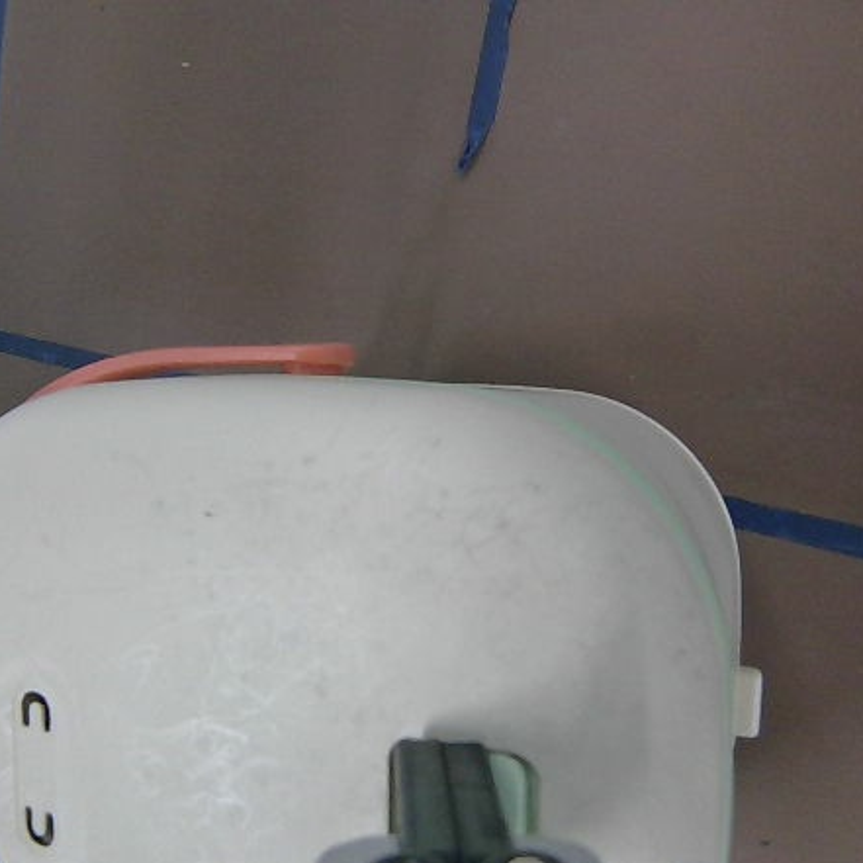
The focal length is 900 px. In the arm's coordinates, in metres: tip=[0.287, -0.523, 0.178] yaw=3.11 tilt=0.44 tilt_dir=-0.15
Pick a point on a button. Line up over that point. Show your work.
Button: at (531, 793)
Where the gripper would land: (624, 611)
Offset right in the picture ≈ 0.014 m, ignoring height (the point only appears left of the landing spot because of the viewpoint)
Offset up in the picture ≈ 0.001 m
Picture right, in the arm's axes = (cos(yaw), sin(yaw)) = (cos(3.11), sin(3.11)) = (-1.000, 0.032)
Picture up, in the arm's axes = (-sin(yaw), cos(yaw)) = (-0.032, -1.000)
Move = offset right · picture right + offset up · picture up = 0.014 · (-1.000, 0.032) + 0.001 · (-0.032, -1.000) = (-0.014, -0.001) m
New position = tip + move = (0.287, -0.523) + (-0.014, -0.001) = (0.273, -0.524) m
Length of the move = √((-0.014)² + (-0.001)²) = 0.014 m
Already lined up (within 0.02 m)? 0.014 < 0.02, so yes
